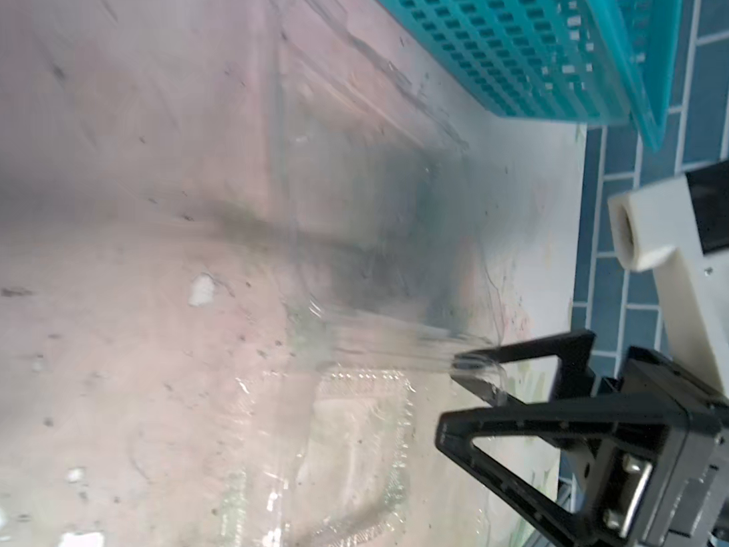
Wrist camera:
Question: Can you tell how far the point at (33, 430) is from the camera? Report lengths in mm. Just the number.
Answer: 124

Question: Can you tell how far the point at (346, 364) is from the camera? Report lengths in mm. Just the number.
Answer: 236

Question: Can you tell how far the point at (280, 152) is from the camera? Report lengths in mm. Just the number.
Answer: 201

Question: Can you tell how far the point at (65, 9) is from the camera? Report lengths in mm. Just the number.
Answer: 138

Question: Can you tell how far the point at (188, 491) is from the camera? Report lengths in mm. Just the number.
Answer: 162

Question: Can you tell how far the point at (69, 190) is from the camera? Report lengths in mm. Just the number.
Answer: 136

